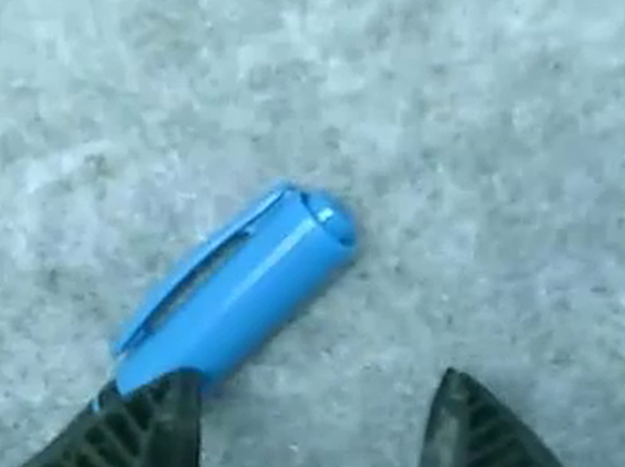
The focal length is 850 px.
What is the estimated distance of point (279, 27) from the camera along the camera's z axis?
0.111 meters

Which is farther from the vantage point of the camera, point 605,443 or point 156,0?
point 605,443

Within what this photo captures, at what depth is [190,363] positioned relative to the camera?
0.393 ft

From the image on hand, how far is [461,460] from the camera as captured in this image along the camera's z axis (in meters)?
0.107

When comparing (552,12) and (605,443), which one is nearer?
(552,12)

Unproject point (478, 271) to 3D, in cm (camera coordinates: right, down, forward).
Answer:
(2.4, 0.5, 12.4)

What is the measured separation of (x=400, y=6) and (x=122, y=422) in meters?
0.065

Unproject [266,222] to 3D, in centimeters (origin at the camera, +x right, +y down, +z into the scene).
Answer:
(-0.6, -0.2, 11.4)

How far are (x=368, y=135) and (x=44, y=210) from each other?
0.155 feet

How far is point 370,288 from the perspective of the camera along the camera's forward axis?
0.409 feet

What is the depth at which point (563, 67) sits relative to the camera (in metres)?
0.113

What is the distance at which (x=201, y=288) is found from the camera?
0.118 meters

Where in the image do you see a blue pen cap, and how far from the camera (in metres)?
(235,290), 0.115 metres

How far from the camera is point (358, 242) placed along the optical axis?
122mm

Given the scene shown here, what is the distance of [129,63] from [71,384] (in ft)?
0.170

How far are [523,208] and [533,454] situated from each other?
34mm

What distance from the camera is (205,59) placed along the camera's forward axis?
11.3 cm
